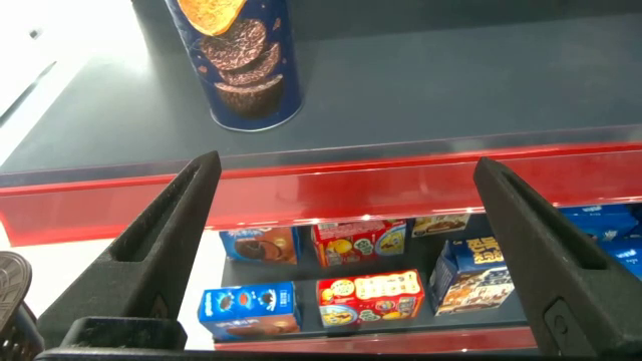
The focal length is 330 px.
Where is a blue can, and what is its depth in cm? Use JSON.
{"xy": [235, 31], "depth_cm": 16.7}
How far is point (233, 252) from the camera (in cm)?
58.5
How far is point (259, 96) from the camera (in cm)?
19.7
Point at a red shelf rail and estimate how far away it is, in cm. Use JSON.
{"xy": [585, 173], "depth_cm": 19.7}
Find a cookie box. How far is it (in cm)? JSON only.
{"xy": [373, 297], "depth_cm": 45.2}
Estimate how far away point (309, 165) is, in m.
0.197
